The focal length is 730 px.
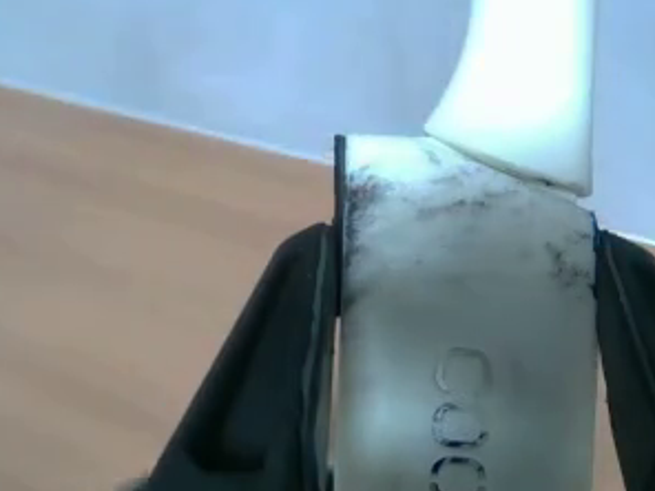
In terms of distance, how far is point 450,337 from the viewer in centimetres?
11.6

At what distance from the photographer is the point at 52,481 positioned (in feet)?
1.860

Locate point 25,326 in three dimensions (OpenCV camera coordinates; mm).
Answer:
(-278, 76, 706)

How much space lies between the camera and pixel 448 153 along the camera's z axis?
0.394ft

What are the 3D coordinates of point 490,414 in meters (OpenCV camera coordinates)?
(0.027, 0.028, 0.114)

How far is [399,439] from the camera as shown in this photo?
0.116 m

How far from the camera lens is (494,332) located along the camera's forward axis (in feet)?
0.378

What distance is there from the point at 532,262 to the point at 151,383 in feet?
1.827

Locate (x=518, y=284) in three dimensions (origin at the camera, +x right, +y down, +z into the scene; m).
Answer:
(0.031, 0.006, 0.115)

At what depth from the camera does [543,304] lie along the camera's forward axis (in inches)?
4.49

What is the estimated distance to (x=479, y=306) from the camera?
0.116 m

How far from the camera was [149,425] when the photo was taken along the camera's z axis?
59.5cm

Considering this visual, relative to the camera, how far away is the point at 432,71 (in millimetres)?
661

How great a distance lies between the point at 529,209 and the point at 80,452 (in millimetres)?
545

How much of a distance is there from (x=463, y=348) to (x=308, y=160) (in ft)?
2.311
